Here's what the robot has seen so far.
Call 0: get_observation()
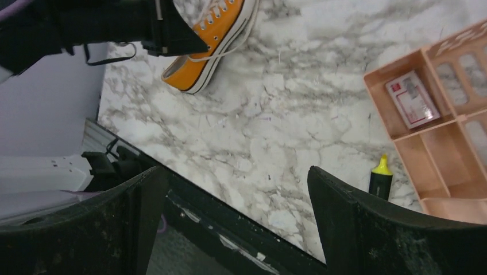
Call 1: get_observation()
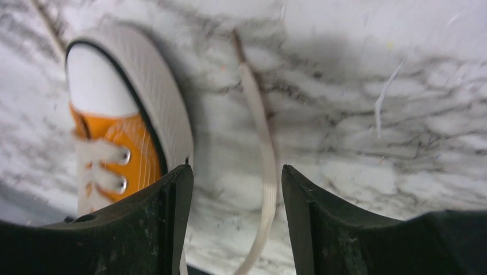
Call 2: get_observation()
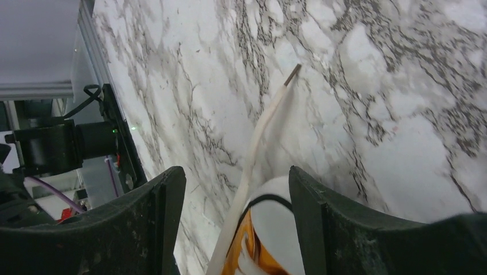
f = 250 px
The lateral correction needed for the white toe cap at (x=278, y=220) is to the right.
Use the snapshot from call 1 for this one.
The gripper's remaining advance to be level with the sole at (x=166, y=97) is 2.8 centimeters.
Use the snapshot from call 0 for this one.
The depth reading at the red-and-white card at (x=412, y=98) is 32.3 centimeters.
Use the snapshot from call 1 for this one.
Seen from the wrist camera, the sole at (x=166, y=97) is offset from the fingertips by 3.9 centimeters left.
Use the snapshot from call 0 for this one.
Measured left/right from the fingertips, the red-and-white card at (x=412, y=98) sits 22.4 centimeters right.
